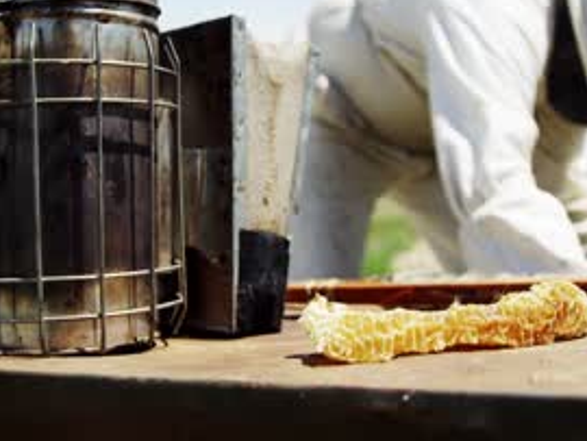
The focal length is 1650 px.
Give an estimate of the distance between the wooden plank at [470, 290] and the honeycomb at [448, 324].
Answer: ~24.5cm
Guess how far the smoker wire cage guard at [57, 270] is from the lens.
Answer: ~107.1cm
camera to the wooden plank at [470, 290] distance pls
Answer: ~126.6cm
